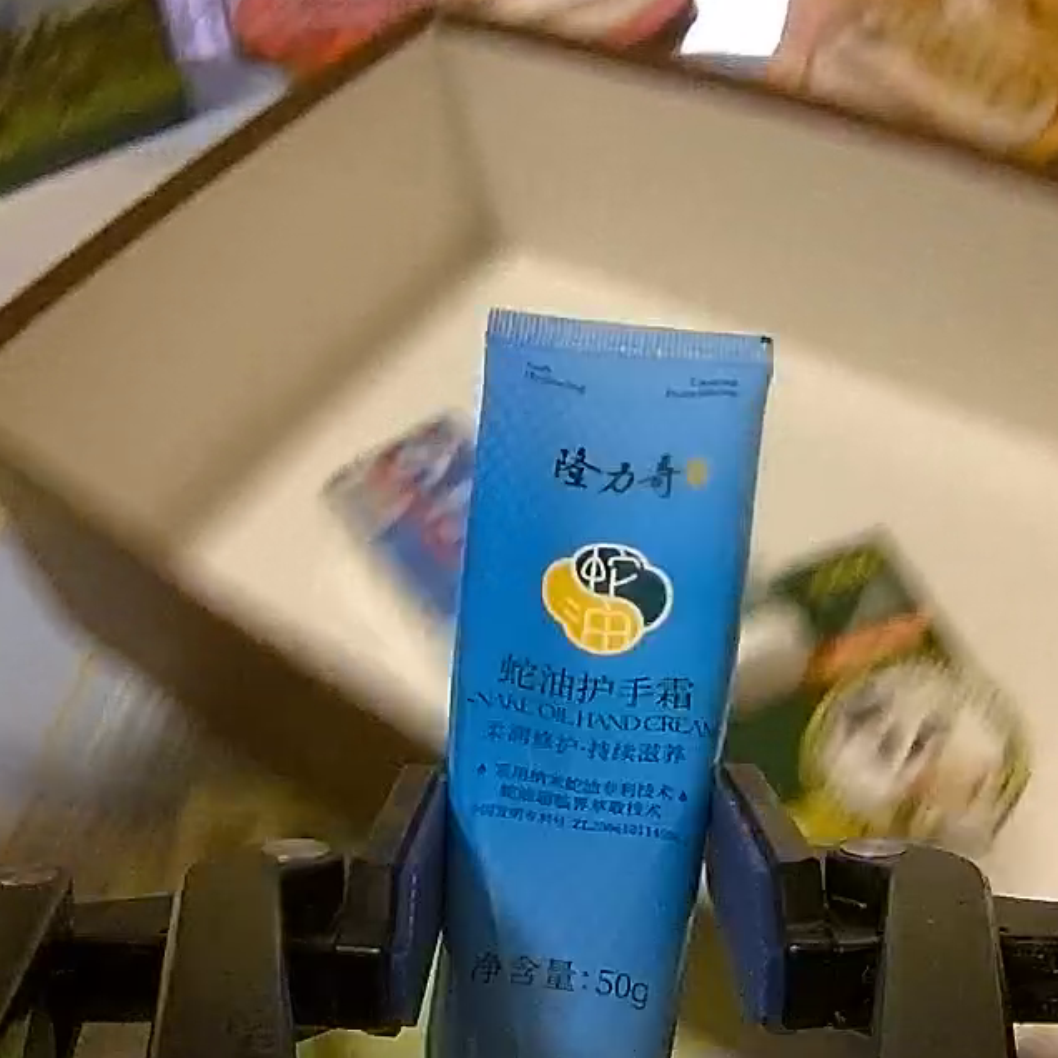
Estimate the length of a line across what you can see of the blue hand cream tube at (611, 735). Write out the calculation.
Physical size ≈ 3.1 cm
Edges: (451, 718), (716, 747)
Apparent size = √((716 - 451)² + (747 - 718)²) = 267 px
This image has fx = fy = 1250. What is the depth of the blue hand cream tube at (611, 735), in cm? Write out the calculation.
Distance = focal length · physical size / apparent size = 1250 · 3.1 / 267 = 14.5 cm
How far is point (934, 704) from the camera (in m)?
0.360
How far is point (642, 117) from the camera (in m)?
0.429
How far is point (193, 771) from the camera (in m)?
0.374
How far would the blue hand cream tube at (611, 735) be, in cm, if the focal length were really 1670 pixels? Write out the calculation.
Distance = focal length · physical size / apparent size = 1670 · 3.1 / 267 = 19.4 cm
